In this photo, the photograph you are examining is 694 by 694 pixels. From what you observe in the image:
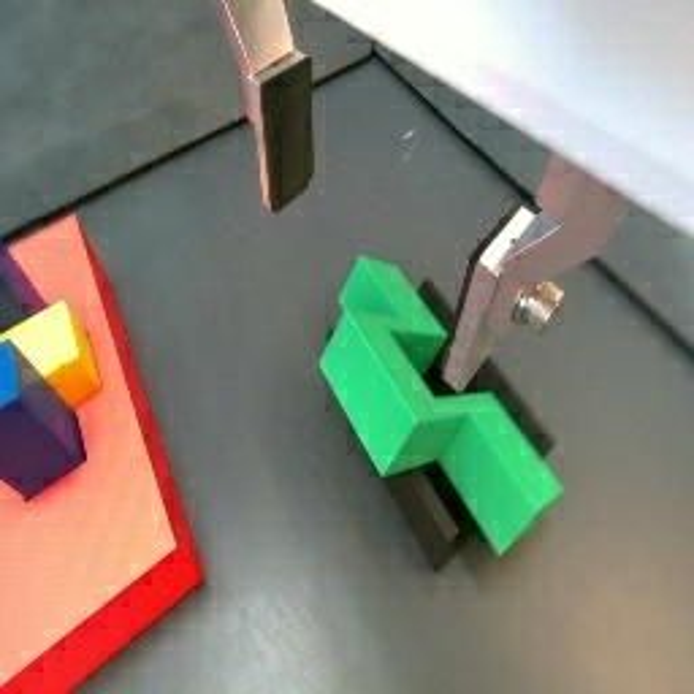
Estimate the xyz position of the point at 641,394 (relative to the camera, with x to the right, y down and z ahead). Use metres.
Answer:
(0.218, 0.024, 0.303)

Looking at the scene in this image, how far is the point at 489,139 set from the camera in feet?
1.369

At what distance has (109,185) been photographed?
43.1 centimetres

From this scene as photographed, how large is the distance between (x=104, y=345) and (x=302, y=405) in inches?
5.29

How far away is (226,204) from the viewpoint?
16.18 inches

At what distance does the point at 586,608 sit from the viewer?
0.798ft

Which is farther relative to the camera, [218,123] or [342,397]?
[218,123]

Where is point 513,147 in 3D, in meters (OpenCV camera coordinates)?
(0.167, -0.144, 0.401)

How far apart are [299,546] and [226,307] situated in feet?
0.535

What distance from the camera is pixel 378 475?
28.4 cm

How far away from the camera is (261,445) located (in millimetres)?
297

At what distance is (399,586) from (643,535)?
0.504ft

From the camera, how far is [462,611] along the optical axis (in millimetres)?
246

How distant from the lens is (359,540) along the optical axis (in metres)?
0.266

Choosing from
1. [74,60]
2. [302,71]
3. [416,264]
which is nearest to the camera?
[302,71]

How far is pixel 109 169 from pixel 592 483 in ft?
1.529

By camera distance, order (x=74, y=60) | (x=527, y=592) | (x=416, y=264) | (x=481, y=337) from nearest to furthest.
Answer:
1. (x=481, y=337)
2. (x=527, y=592)
3. (x=416, y=264)
4. (x=74, y=60)

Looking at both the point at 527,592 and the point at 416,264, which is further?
the point at 416,264

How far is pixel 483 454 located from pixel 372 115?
33.7 cm

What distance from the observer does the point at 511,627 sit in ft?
0.789

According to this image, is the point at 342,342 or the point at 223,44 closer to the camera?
the point at 342,342

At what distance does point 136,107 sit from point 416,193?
286 mm

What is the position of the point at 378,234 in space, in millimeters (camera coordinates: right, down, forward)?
(36, -78, 384)
